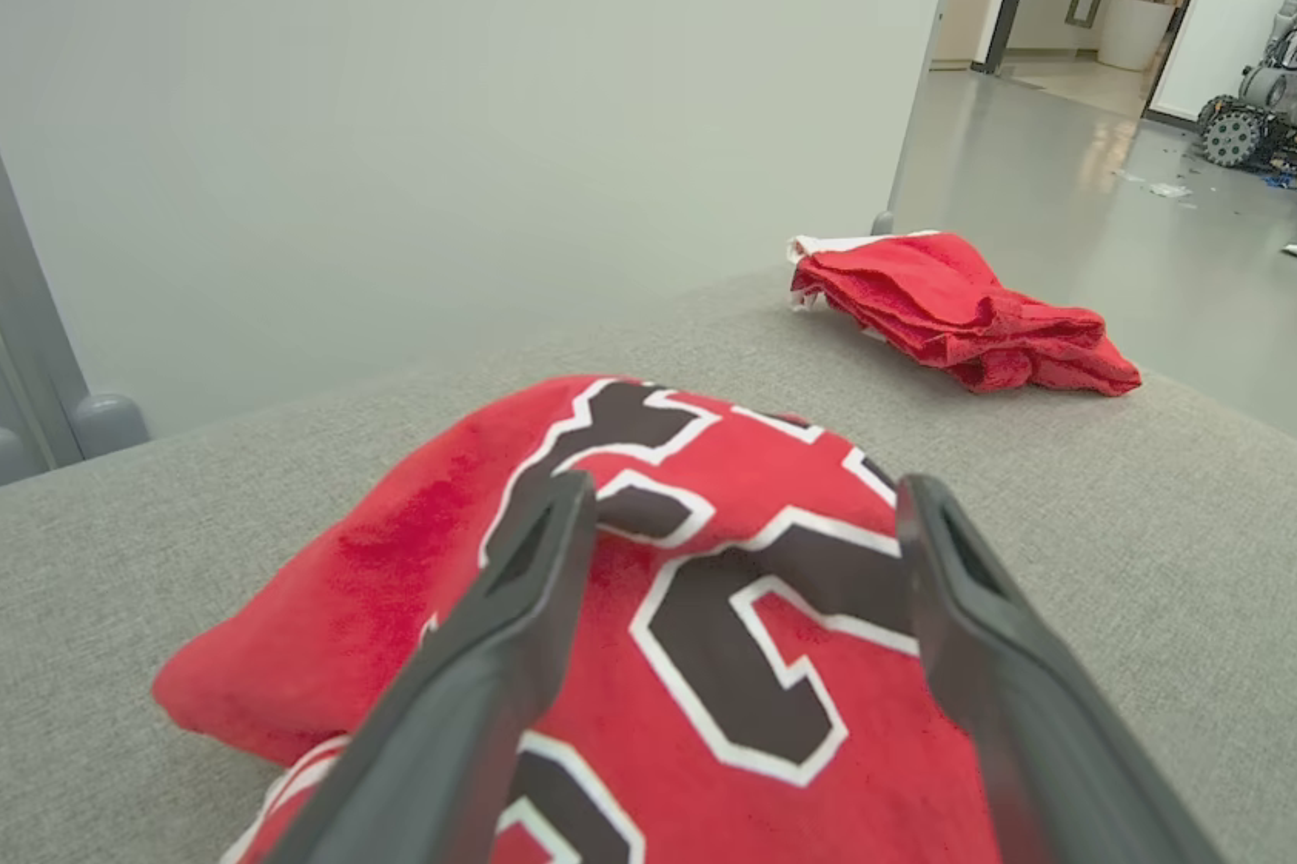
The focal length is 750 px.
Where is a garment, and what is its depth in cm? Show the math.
Location: (911, 284)
Opposite edges: (832, 240), (1110, 395)
Span in the image = √((1110 - 832)² + (395 - 240)²) = 318 px
Real span ≈ 18.7 cm
Distance = focal length × real span / span in the image = 750 × 18.7 / 318 = 44.1 cm
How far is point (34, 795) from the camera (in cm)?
17.5
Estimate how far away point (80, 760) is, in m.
0.184
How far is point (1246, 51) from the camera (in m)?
3.260
